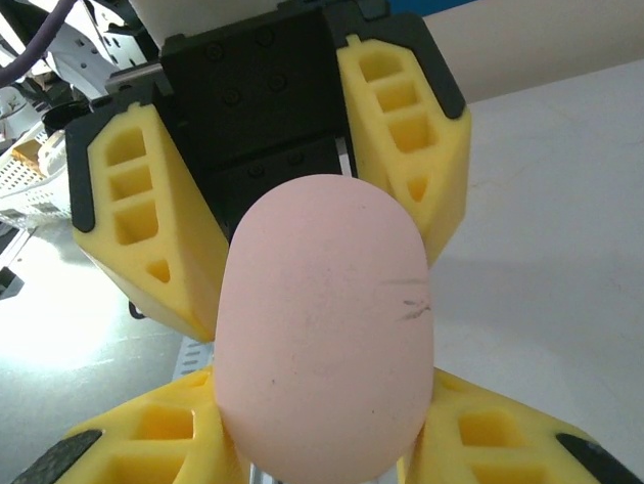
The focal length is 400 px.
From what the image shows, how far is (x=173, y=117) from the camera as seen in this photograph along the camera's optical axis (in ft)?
0.421

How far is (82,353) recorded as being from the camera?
507 mm

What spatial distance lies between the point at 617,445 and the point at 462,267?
7.63 inches

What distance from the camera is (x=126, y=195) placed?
105mm

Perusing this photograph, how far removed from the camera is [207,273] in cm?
10.2

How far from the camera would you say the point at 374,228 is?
0.080m

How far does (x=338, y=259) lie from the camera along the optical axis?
0.253 feet

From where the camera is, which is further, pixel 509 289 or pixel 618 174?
pixel 618 174

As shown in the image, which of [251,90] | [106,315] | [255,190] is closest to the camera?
[251,90]

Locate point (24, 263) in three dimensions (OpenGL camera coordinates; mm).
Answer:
(-532, -38, -708)

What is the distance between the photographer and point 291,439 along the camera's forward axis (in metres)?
0.067

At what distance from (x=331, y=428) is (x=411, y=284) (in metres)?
0.029

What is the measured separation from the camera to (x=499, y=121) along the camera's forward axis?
1.897ft

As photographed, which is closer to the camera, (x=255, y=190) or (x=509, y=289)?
(x=255, y=190)

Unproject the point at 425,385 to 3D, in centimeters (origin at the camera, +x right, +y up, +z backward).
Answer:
(1.8, -2.6, -7.1)

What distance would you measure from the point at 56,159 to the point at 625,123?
91.7 cm

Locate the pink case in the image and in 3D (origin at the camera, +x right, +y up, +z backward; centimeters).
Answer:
(323,336), at (0.0, -1.7, -7.1)

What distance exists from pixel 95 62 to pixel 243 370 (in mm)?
409
